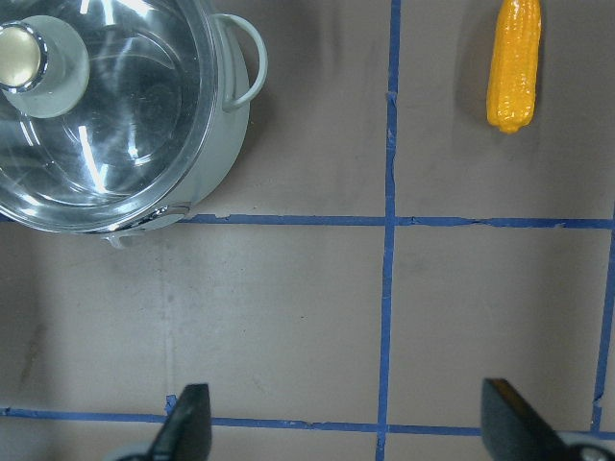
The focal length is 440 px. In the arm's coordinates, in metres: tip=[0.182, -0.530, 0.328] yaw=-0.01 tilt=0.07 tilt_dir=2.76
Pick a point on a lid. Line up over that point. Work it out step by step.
Lid: at (133, 96)
Spot straight below the gripper: (342, 263)
Gap right in the picture ≈ -0.188 m
Gap up in the picture ≈ 0.168 m
Picture right, in the arm's axes = (cos(yaw), sin(yaw)) = (cos(-0.01), sin(-0.01)) = (1.000, -0.010)
Picture up, in the arm's axes = (-sin(yaw), cos(yaw)) = (0.010, 1.000)
Move = gap right * picture right + gap up * picture up = -0.188 * (1.000, -0.010) + 0.168 * (0.010, 1.000) = (-0.186, 0.170) m
Target = tip + move = (0.182, -0.530) + (-0.186, 0.170) = (-0.004, -0.360) m
Distance to move = sqrt((-0.186)^2 + 0.170^2) = 0.252 m
Already lined up (within 0.02 m)? 0.252 >= 0.02, so no
